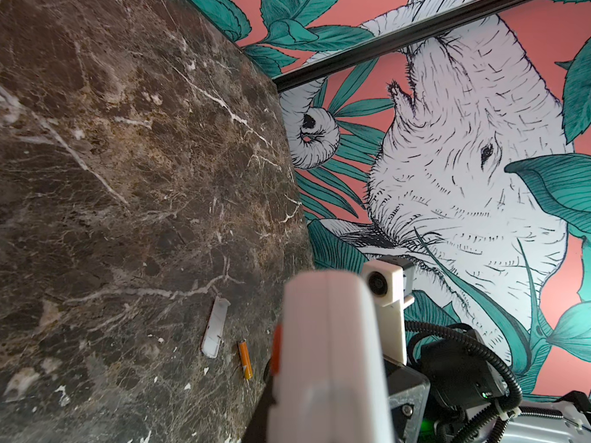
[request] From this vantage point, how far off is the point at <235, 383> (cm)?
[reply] 36.3 centimetres
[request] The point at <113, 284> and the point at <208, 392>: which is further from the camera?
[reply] the point at <208, 392>
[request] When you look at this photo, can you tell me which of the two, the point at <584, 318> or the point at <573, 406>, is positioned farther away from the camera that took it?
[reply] the point at <584, 318>
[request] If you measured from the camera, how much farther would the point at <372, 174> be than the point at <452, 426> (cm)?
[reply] 50.1 centimetres
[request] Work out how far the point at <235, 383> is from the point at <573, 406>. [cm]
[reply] 44.5 centimetres
